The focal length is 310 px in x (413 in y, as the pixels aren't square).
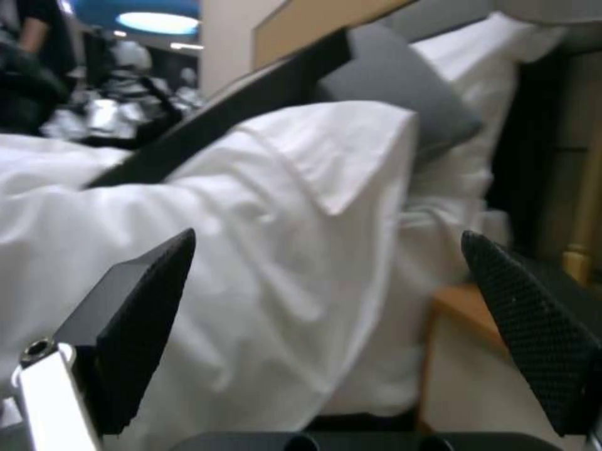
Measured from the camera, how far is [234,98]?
276 millimetres

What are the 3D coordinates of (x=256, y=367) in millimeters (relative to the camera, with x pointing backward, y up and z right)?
(-296, -104, -42)

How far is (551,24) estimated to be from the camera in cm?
47.1

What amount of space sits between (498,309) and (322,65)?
0.236m

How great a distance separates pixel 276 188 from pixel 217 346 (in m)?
0.125

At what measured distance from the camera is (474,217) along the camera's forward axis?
481 mm

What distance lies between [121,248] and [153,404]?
0.107m

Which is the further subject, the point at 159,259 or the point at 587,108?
the point at 587,108

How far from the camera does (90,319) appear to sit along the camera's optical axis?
0.251 feet

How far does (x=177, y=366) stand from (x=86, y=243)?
4.29 inches

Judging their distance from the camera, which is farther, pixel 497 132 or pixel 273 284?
pixel 497 132

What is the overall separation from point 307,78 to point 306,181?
0.240ft

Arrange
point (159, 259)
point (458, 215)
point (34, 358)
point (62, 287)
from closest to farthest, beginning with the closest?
point (34, 358) → point (159, 259) → point (62, 287) → point (458, 215)

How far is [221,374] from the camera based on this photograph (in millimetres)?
286

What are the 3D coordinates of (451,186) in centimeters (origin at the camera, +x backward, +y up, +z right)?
(-51.1, 4.9, 25.3)

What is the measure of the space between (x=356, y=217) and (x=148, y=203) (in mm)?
195

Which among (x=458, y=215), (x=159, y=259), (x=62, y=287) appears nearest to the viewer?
(x=159, y=259)

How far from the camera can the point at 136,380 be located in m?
0.086

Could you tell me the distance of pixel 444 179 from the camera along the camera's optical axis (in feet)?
1.671

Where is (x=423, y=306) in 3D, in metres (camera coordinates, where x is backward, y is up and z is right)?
(-0.481, -0.097, 0.195)

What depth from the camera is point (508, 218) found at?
1.900 feet

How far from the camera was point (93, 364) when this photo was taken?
2.79 inches

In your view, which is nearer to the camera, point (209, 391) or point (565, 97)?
point (209, 391)
